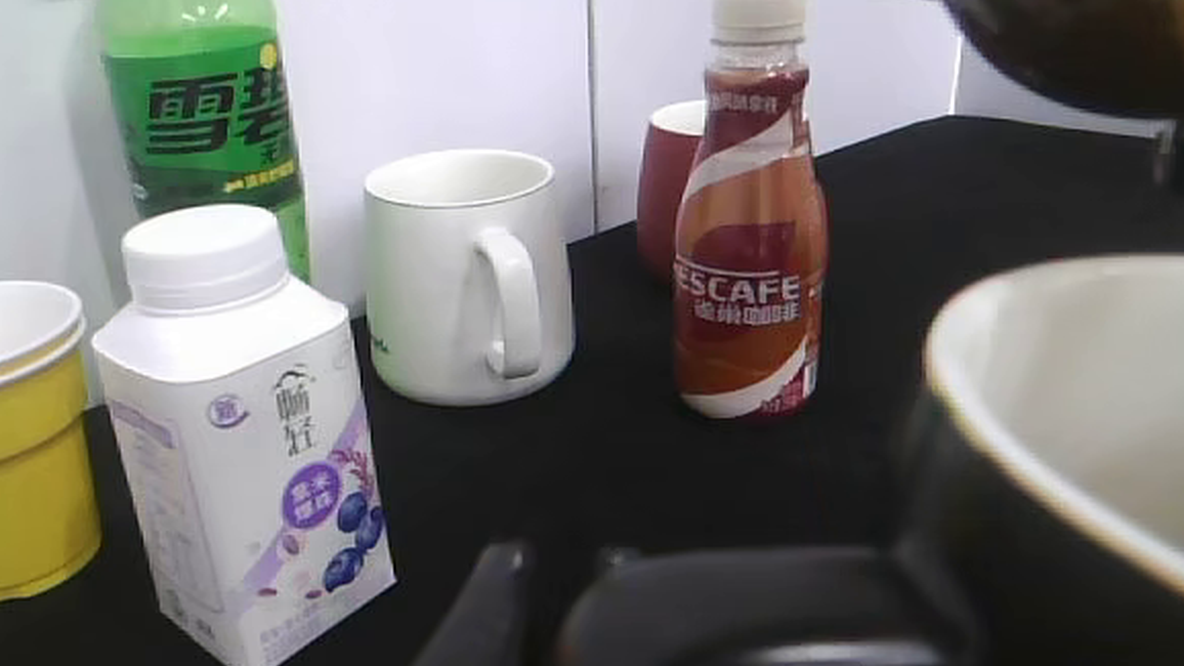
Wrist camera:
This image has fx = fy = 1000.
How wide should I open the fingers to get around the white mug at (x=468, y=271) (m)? About 0.084 m
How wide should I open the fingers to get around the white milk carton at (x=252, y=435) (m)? About 0.064 m
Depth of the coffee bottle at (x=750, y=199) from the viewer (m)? About 0.349 m
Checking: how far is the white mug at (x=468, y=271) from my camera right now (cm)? About 38.4 cm
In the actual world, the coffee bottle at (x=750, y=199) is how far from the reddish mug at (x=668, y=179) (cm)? About 13.9 cm
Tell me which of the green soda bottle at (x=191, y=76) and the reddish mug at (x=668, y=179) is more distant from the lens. The reddish mug
